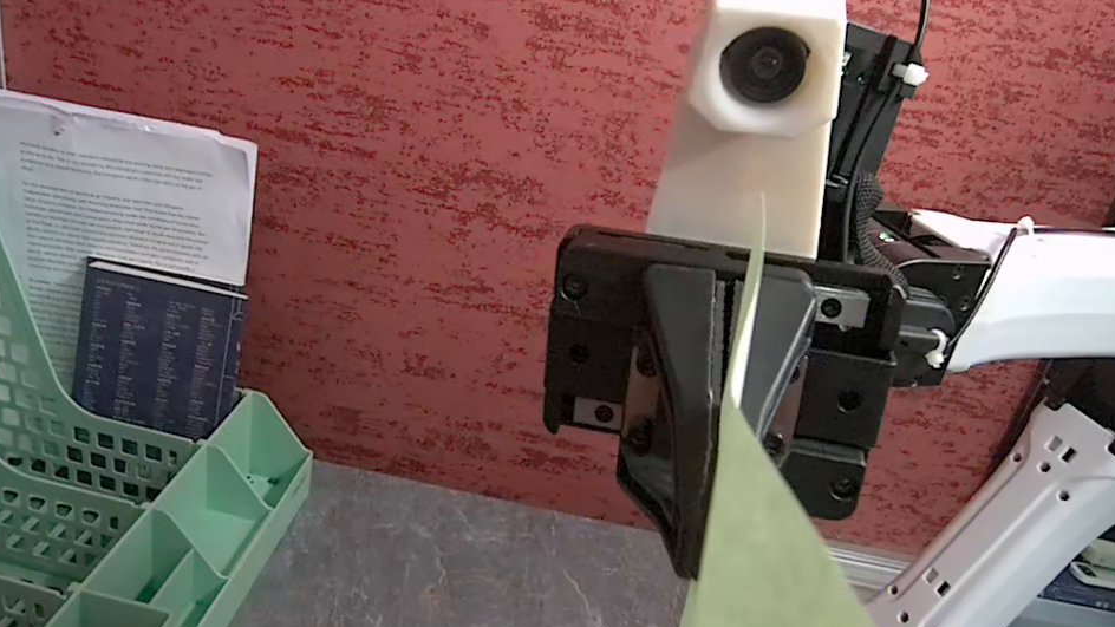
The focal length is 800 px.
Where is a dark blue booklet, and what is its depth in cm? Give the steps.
Position in the image: (160, 328)
Edges: (79, 334), (238, 367)
Apparent span = sqrt((238 - 79)^2 + (367 - 334)^2) = 162 px
True span: about 13.2 cm
Depth = focal length * true span / apparent span = 800 * 13.2 / 162 = 65.2 cm
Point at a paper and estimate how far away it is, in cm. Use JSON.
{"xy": [119, 185], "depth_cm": 66.3}
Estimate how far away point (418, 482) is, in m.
0.853
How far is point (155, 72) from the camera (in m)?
0.696
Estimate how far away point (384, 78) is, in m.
0.692
